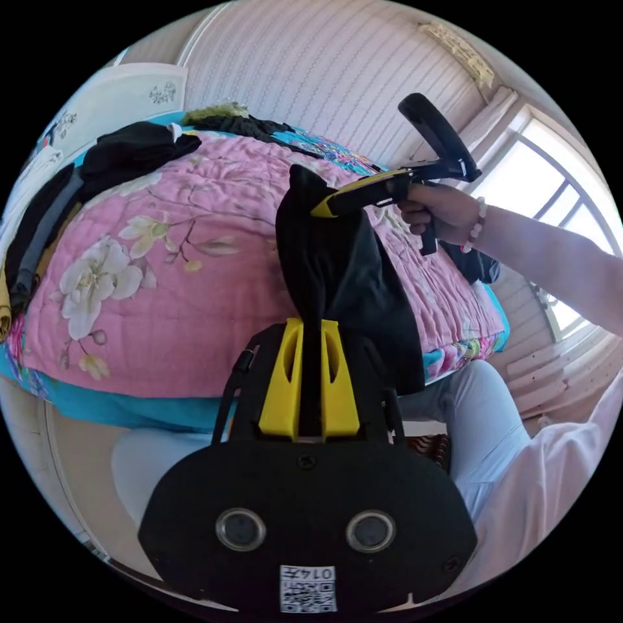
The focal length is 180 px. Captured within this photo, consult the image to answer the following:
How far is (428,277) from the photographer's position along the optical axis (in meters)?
0.58

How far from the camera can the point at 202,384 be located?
0.18m

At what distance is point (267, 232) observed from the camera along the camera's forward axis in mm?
326

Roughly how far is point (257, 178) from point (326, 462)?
61.1 centimetres

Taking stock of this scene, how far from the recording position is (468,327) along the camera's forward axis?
566 mm

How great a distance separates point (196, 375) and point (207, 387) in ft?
0.06

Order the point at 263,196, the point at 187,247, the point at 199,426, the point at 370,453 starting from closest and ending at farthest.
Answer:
the point at 370,453
the point at 199,426
the point at 187,247
the point at 263,196

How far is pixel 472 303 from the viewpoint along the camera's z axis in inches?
27.59

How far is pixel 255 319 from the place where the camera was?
243mm

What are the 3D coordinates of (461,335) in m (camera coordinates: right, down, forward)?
(0.503, 0.059, 0.506)

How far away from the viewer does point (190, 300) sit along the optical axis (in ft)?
0.70

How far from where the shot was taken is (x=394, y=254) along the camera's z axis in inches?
21.36

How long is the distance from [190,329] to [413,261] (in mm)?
673

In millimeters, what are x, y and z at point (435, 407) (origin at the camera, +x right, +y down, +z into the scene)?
(529, 389, 637)

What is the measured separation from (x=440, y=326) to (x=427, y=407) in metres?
0.46

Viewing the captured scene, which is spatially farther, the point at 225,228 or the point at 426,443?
the point at 426,443

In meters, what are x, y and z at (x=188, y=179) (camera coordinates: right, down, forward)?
(-0.325, -0.356, 0.320)

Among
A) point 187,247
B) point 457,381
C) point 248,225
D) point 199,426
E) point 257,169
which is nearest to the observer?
point 199,426

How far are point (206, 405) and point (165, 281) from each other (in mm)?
178

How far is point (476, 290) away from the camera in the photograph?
0.88 meters

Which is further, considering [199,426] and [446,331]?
[446,331]

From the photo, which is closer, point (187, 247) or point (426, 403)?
point (187, 247)

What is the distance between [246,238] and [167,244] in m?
0.14
